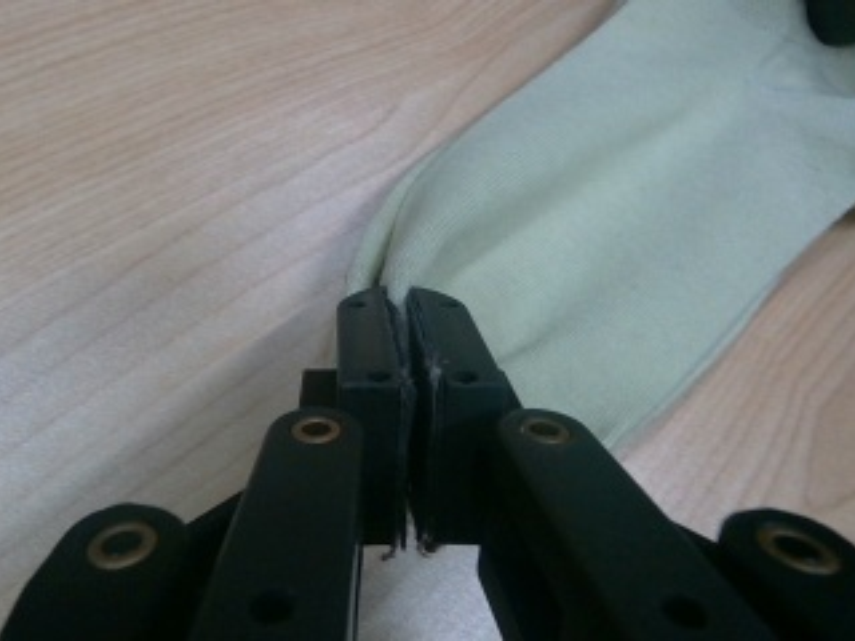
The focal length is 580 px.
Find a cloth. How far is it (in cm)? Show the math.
Pixel: (615, 212)
Opposite edges: (533, 80), (739, 329)
Size in the image = √((739 − 533)² + (329 − 80)²) = 323 px
Actual size ≈ 7.5 cm
Depth = focal length × actual size ÷ size in the image = 580 × 7.5 ÷ 323 = 13.5 cm
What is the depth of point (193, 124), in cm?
13.2
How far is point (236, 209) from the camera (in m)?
0.126
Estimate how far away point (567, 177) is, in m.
0.127
